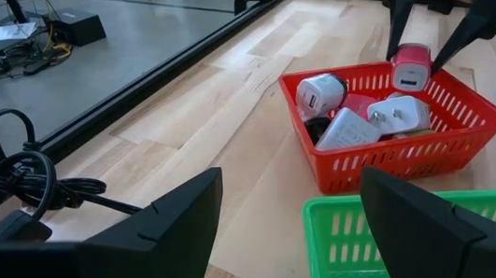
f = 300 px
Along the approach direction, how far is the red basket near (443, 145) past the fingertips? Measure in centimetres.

10.7 cm

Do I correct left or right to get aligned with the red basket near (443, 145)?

right

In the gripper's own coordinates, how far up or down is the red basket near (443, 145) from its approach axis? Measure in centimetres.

down by 3.4 cm

